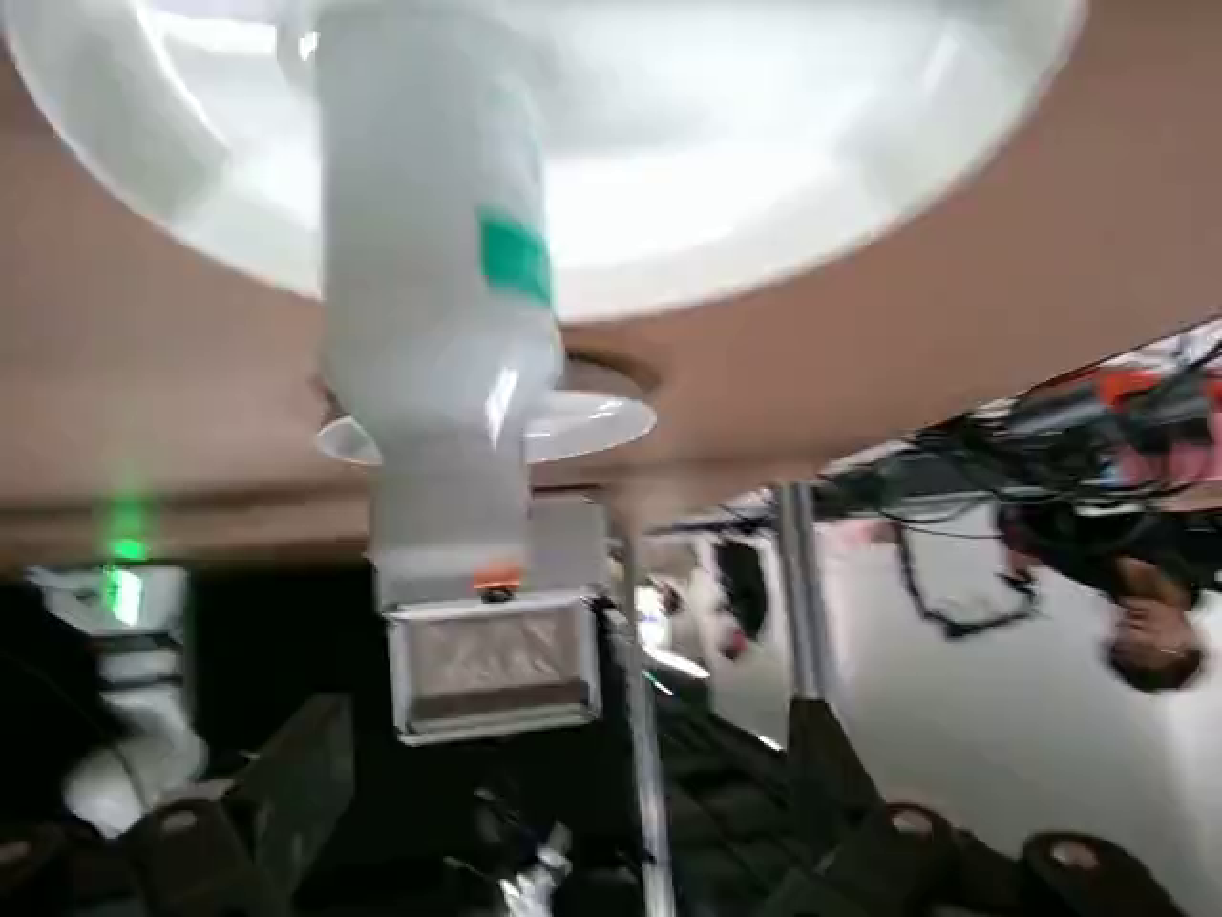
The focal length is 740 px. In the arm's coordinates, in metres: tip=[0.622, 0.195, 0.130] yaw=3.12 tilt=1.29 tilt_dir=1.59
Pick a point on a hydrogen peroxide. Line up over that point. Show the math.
Hydrogen peroxide: at (432, 308)
Where the gripper would land: (512, 140)
Error right in the picture ≈ -0.014 m
Error up in the picture ≈ 0.038 m (as if seen from straight overhead; perspective puts the point's pixel below the landing spot)
Picture right, in the arm's axes = (cos(yaw), sin(yaw)) = (cos(3.12), sin(3.12)) = (-1.000, 0.022)
Picture up, in the arm's axes = (-sin(yaw), cos(yaw)) = (-0.022, -1.000)
Move = error right * picture right + error up * picture up = -0.014 * (-1.000, 0.022) + 0.038 * (-0.022, -1.000) = (0.013, -0.038) m
Target = tip + move = (0.622, 0.195) + (0.013, -0.038) = (0.635, 0.157) m
Length of the move = sqrt(0.013^2 + (-0.038)^2) = 0.040 m
Already lined up (within 0.02 m)? 0.040 >= 0.02, so no
